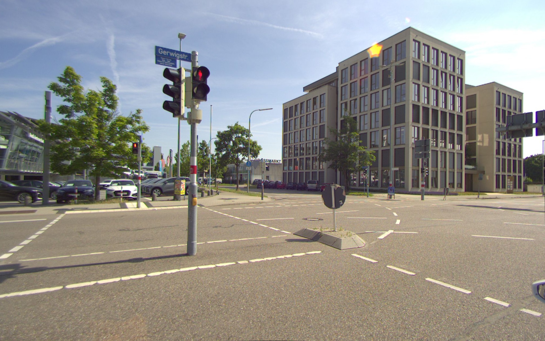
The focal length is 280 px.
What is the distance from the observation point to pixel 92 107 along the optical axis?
14.0m

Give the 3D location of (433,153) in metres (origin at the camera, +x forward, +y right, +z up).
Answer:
(50.12, 28.54, 3.33)

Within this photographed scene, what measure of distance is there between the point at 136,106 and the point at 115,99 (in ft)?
6.27

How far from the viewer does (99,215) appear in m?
10.4

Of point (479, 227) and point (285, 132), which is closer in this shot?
point (479, 227)

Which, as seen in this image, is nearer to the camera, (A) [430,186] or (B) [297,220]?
(B) [297,220]

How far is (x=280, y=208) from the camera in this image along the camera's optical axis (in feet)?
45.6

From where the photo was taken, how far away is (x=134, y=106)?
15257 mm

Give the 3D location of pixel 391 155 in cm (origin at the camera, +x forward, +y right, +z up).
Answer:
(4874, 2033, 294)

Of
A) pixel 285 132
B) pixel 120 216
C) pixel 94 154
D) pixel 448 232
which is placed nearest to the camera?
pixel 448 232

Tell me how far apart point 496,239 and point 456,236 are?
0.90m

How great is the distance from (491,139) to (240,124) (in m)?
58.0

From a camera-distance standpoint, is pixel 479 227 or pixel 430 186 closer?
pixel 479 227

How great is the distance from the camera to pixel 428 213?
12.4 meters

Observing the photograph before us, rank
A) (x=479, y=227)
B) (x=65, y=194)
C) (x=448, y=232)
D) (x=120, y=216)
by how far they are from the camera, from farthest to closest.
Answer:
1. (x=65, y=194)
2. (x=120, y=216)
3. (x=479, y=227)
4. (x=448, y=232)

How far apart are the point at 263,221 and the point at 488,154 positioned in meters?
70.0

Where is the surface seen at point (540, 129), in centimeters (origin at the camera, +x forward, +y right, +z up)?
(2068, 1969, 305)

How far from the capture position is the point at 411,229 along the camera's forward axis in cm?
790

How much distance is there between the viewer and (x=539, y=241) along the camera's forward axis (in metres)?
6.69

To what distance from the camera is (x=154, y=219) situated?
9394mm

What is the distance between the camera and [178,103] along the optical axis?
4.76 m

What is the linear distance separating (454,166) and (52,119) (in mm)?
60198

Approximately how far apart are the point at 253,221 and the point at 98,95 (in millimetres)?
12889
